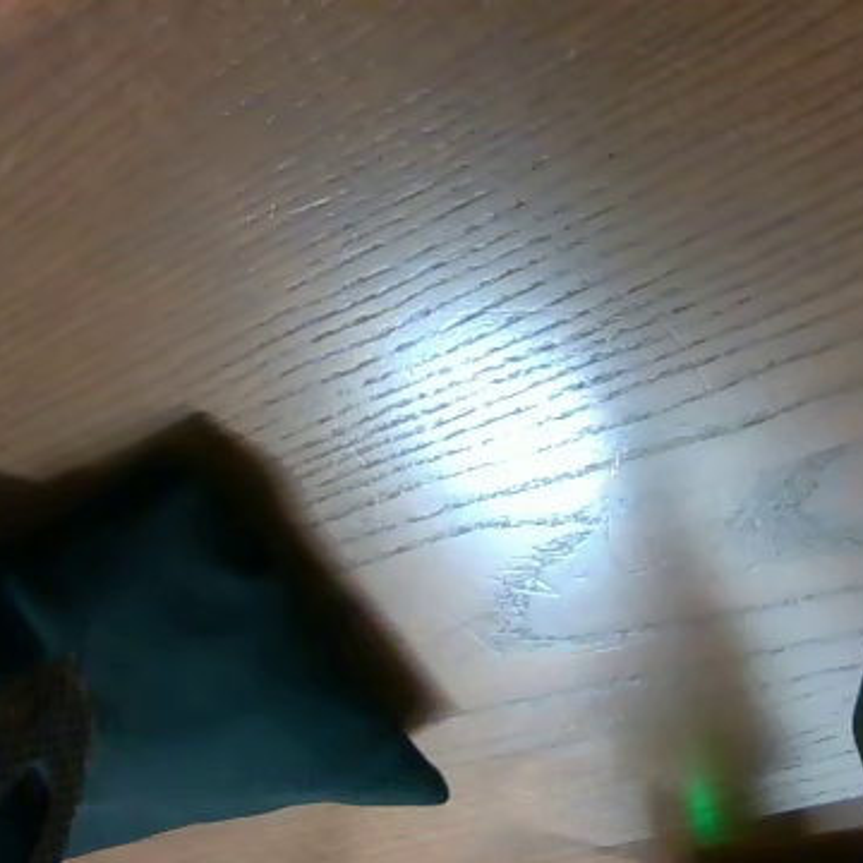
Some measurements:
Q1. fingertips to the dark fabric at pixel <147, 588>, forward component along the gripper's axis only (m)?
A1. 0.11

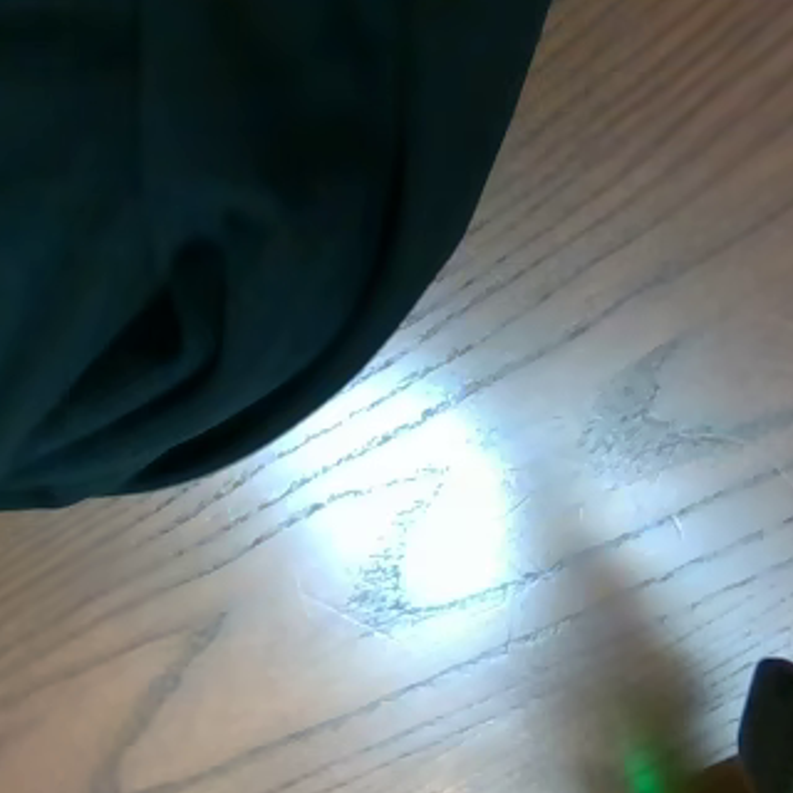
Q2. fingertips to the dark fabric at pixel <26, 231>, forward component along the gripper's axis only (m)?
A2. 0.13

